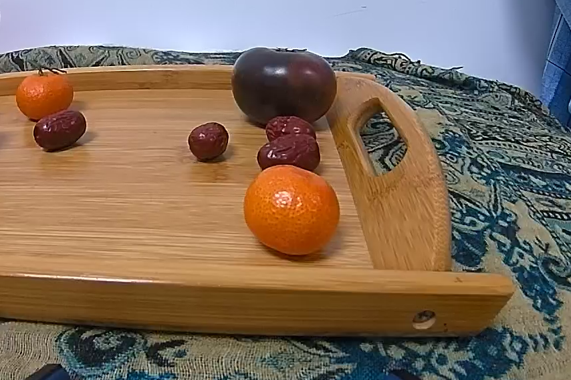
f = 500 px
<question>Depth reading at the bamboo tray?
[A] 36.4 inches
[B] 8.3 inches
[C] 17.4 inches</question>
<answer>B</answer>
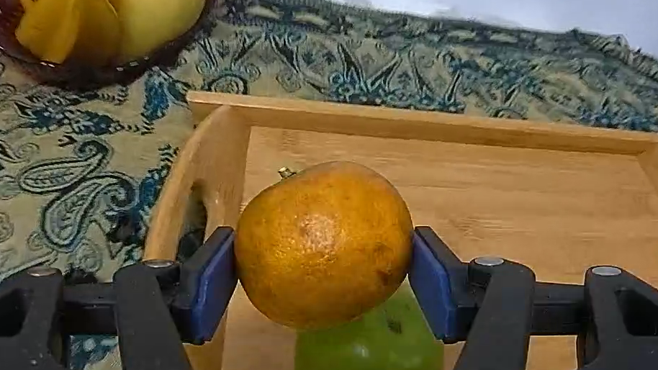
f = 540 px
<question>Depth reading at the orange at x=322, y=246?
[A] 5.1 inches
[B] 3.3 inches</question>
<answer>A</answer>
